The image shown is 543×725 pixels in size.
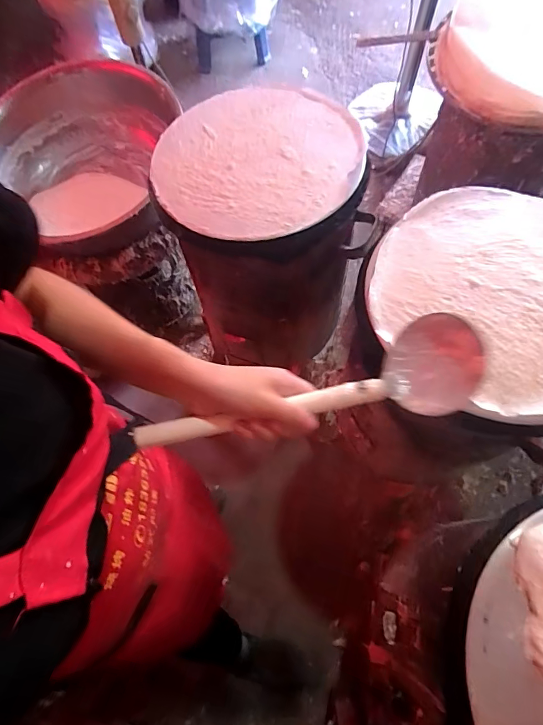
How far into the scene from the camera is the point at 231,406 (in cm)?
36.8

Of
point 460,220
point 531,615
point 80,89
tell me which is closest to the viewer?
point 531,615

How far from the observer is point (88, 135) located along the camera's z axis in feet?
3.788

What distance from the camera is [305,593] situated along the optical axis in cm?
118.6

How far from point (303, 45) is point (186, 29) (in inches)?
23.63

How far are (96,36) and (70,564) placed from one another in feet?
7.443

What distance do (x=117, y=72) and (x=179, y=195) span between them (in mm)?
581

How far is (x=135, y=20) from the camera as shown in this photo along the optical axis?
110.8cm

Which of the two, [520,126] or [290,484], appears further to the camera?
[290,484]

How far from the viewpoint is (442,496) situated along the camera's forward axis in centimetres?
127.4

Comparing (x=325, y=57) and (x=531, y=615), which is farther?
(x=325, y=57)

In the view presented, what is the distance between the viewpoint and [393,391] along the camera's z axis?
41.2 cm

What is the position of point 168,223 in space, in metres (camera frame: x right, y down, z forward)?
(-0.178, -0.240, 0.724)

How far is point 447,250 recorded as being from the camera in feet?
2.107

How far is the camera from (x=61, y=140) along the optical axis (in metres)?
1.146

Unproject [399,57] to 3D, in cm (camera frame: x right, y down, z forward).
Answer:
(60.5, -144.1, 204.1)

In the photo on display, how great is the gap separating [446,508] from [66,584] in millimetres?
1242

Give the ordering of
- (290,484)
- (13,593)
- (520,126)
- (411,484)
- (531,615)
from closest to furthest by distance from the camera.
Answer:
(13,593) < (531,615) < (520,126) < (411,484) < (290,484)

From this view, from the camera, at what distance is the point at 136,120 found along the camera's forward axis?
43.97 inches

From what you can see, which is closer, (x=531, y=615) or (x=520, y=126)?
(x=531, y=615)

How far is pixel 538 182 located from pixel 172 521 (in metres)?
0.948

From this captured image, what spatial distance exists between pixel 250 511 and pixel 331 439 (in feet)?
1.185

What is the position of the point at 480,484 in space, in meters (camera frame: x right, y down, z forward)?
(0.629, 0.371, 1.259)
